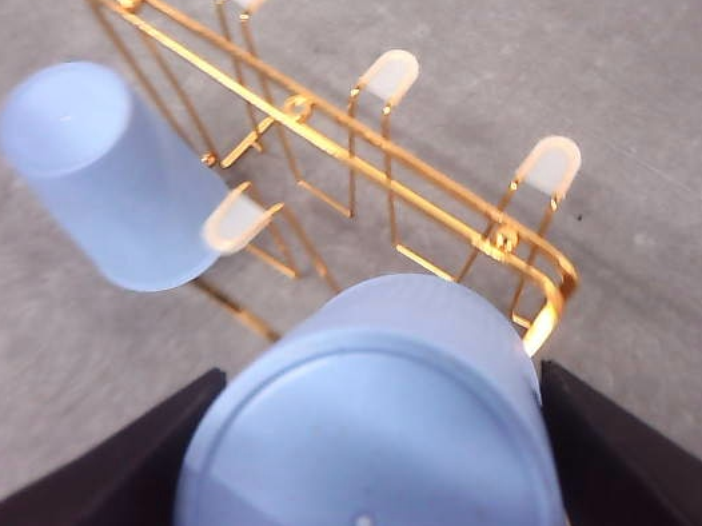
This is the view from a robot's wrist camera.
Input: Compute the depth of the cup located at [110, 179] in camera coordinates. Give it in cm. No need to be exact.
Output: 26 cm
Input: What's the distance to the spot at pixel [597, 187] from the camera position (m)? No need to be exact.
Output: 0.38 m
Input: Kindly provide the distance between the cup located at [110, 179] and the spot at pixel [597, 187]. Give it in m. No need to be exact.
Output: 0.29 m
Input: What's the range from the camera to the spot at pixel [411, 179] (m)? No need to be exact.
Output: 0.40 m
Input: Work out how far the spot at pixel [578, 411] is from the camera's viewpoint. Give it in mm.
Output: 97 mm
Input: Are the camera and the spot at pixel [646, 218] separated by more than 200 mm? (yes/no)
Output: yes
